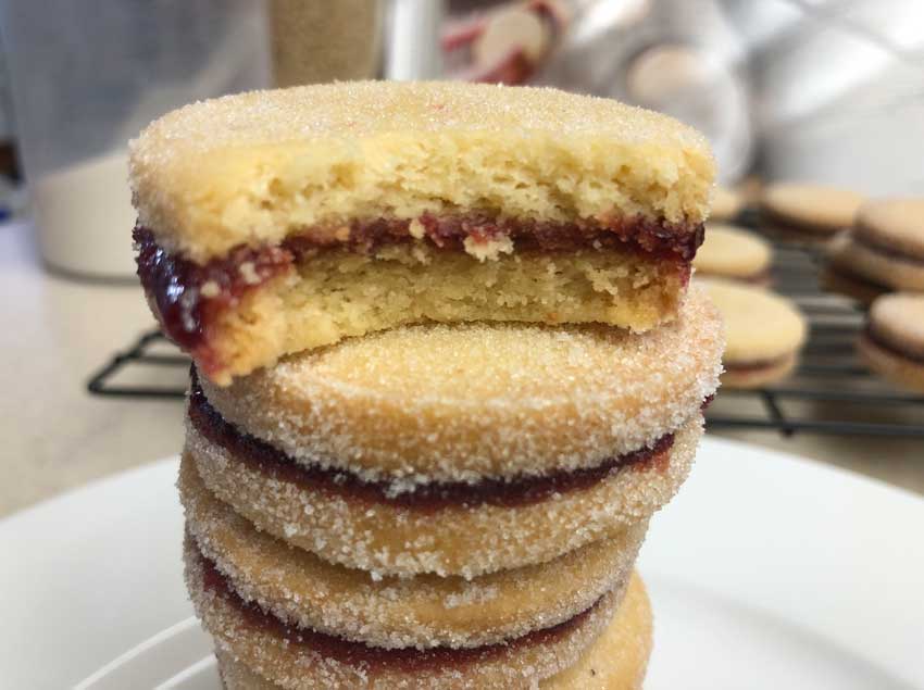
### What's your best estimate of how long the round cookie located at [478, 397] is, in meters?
0.051 m

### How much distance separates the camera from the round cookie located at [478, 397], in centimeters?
12.9 cm

